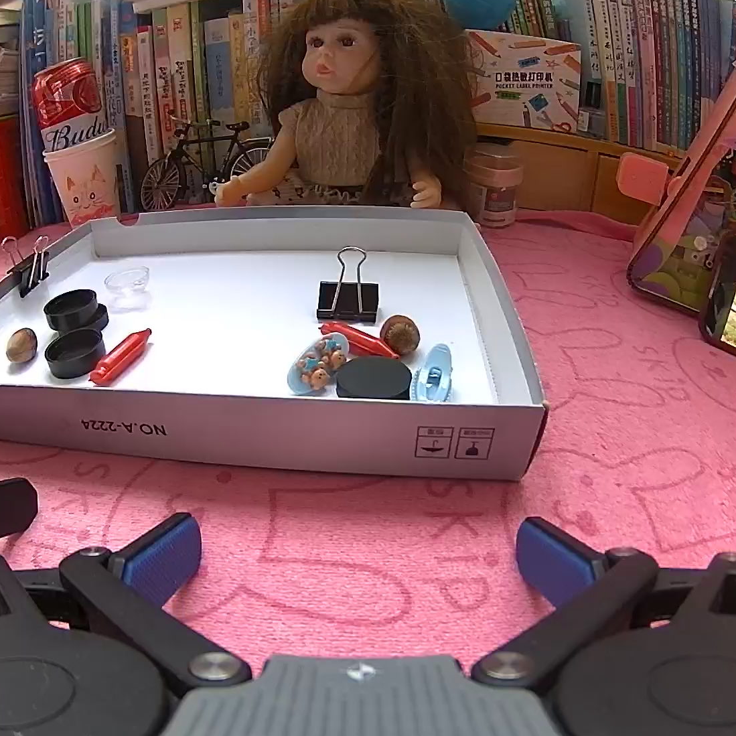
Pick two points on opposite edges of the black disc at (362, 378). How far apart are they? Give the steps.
True size ~ 3.4 cm
Edge pixels: (334, 378), (412, 378)
Apparent size = 412 - 334 = 78 px
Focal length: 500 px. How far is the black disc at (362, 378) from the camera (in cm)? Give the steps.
Depth = focal length * true size / apparent size = 500 * 3.4 / 78 = 21.8 cm
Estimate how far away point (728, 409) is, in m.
0.216
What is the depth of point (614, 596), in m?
0.071
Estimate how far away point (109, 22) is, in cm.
36.3
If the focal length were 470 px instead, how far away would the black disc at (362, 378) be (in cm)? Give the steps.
Depth = focal length * true size / apparent size = 470 * 3.4 / 78 = 20.5 cm
